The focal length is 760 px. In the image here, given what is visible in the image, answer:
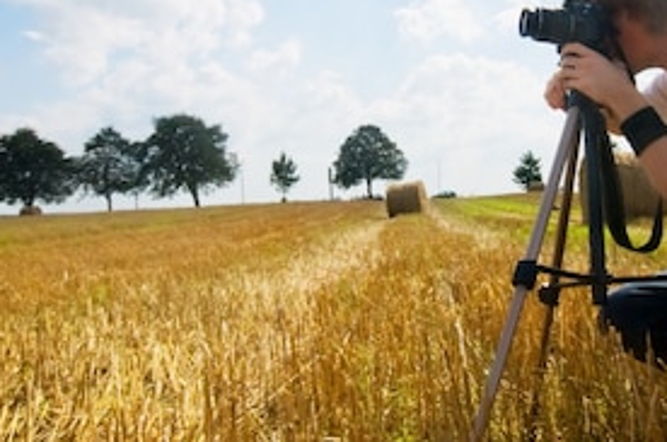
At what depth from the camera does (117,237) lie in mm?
23735

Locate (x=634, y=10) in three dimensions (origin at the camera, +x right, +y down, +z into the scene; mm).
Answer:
(1155, -802, 2732)

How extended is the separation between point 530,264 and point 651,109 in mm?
686

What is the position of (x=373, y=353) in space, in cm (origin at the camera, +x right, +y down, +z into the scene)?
(25, 75, 451)

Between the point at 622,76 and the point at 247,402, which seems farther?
the point at 247,402

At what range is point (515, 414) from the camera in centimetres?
305

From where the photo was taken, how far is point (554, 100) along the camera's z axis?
2933mm

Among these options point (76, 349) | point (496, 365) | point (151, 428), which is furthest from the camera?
point (76, 349)

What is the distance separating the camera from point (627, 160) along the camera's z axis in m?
20.2

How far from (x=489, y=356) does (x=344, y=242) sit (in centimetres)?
1245

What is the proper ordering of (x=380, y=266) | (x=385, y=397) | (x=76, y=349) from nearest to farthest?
(x=385, y=397), (x=76, y=349), (x=380, y=266)

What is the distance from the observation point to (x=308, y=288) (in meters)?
7.86

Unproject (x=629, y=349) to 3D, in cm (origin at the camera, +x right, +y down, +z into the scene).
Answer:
(127, 54, 321)

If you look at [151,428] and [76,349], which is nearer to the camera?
[151,428]

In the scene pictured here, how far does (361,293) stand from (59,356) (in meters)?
3.10

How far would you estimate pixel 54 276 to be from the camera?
10349 millimetres

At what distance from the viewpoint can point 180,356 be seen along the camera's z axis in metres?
4.39

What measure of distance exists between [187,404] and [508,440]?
4.48 feet

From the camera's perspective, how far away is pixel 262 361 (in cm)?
427

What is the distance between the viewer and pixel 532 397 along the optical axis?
297 cm

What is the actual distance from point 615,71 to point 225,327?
350cm

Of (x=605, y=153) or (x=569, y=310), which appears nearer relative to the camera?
(x=605, y=153)

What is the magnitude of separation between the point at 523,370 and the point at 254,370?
4.56 feet
